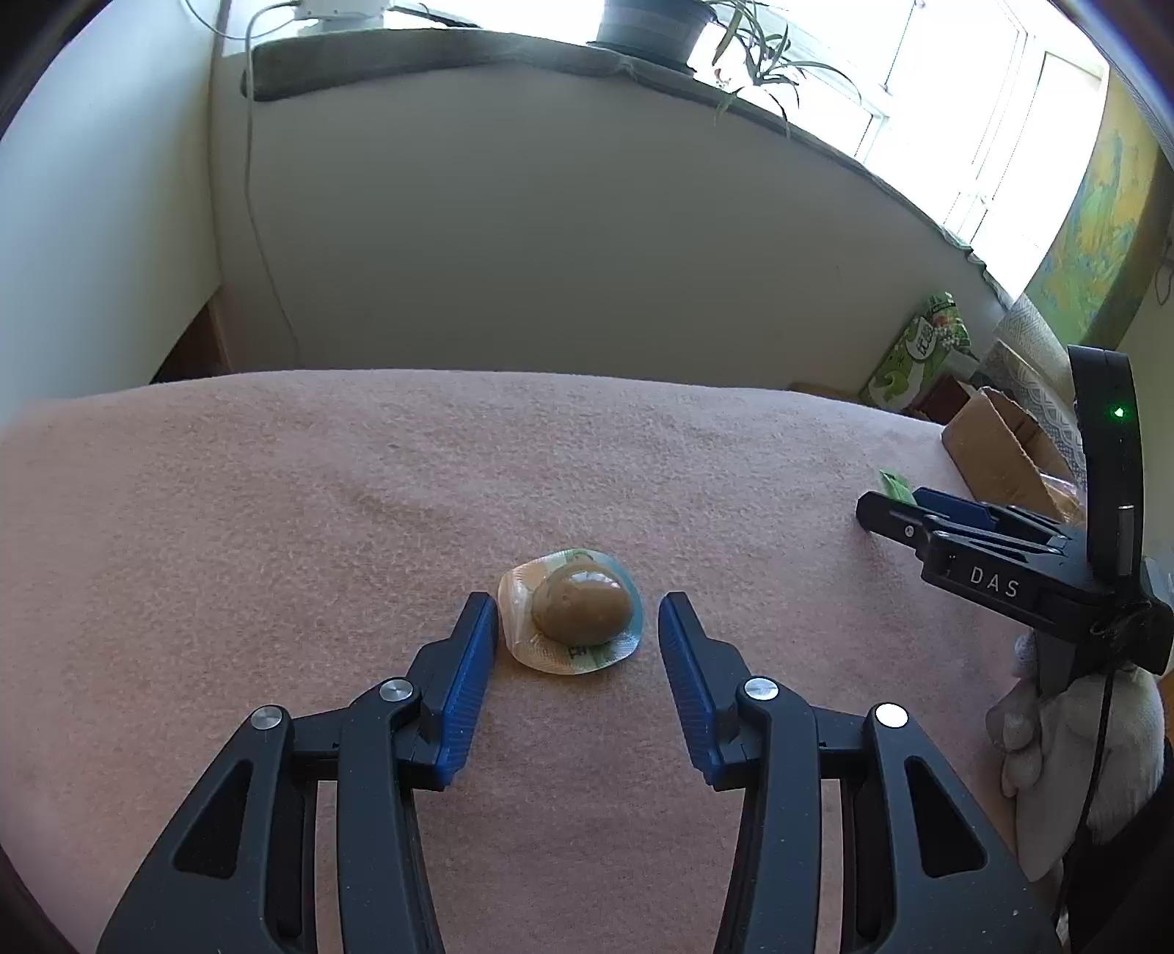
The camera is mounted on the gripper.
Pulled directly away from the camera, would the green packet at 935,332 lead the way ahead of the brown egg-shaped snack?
yes
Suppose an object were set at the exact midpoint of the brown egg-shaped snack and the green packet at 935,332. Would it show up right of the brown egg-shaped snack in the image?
yes
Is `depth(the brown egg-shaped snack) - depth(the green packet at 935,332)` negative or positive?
negative
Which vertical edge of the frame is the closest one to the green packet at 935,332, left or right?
right
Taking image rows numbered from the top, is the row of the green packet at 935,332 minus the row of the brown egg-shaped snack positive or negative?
negative
